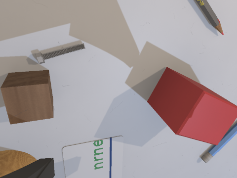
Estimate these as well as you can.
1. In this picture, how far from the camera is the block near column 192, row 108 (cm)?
approximately 12.3cm
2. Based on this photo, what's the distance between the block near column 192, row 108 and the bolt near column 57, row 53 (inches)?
approximately 3.7in
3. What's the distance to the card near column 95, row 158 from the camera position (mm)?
approximately 180mm
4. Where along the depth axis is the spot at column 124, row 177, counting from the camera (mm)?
approximately 205mm
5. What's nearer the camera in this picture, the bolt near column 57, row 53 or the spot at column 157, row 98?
the bolt near column 57, row 53
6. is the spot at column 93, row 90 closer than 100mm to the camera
no
